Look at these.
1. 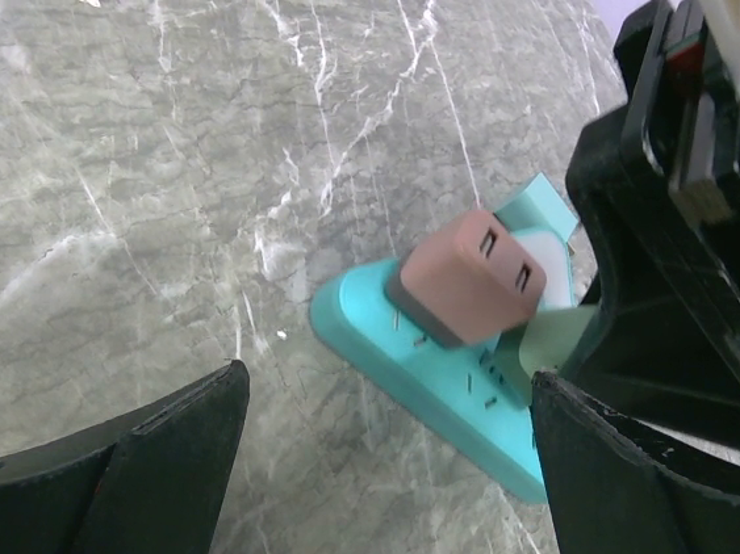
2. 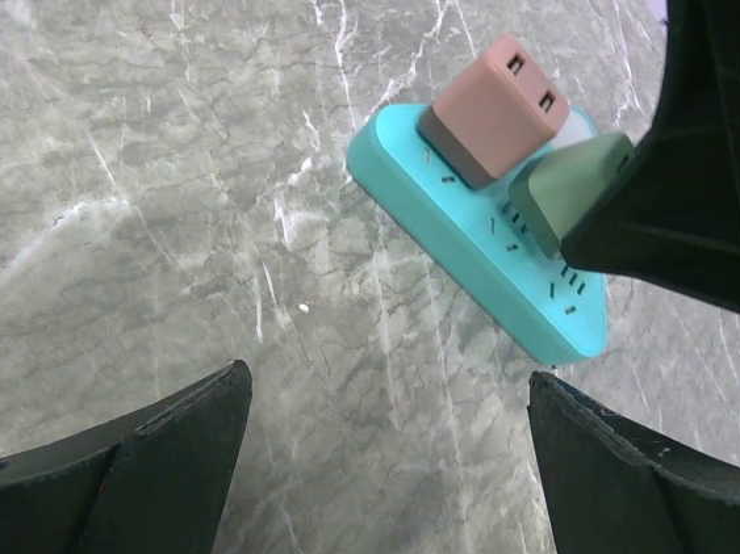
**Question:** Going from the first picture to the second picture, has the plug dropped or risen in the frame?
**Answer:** Risen.

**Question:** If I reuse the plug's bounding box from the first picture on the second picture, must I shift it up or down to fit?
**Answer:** Up.

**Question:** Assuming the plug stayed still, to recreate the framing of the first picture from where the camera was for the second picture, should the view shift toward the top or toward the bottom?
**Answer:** Toward the top.

